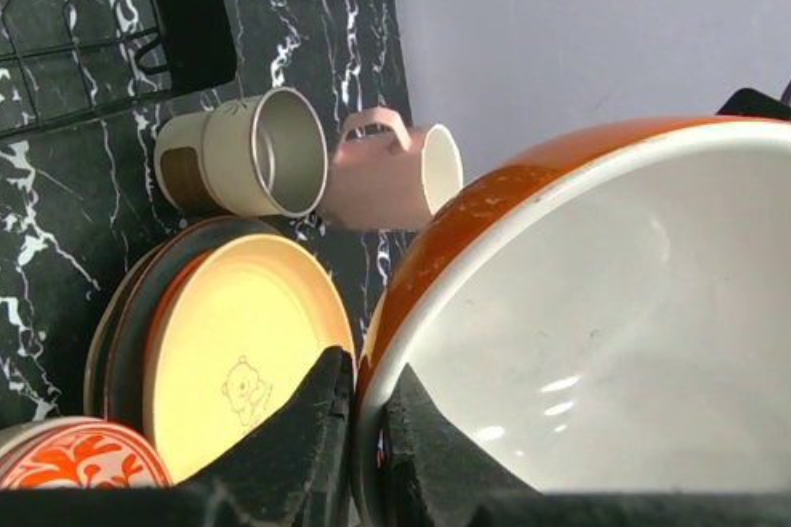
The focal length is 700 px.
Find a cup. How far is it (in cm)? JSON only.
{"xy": [242, 159], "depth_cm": 38.8}
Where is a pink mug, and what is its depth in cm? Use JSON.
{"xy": [393, 167], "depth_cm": 53.1}
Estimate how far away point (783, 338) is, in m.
0.149
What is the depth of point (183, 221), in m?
0.448
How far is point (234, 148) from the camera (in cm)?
39.0
